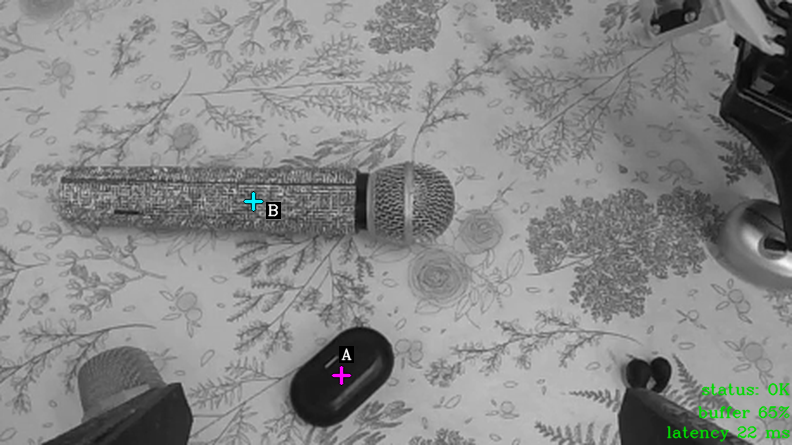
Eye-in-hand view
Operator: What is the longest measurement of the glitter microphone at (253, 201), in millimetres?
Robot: It comes to about 236 millimetres.
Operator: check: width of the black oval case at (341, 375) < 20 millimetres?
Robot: no
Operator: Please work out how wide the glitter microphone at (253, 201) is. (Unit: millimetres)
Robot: Something like 38 millimetres.
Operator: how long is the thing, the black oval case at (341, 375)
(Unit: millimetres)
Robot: I make the black oval case at (341, 375) about 67 millimetres.
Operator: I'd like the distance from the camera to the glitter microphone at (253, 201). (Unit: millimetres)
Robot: Somewhere near 443 millimetres.
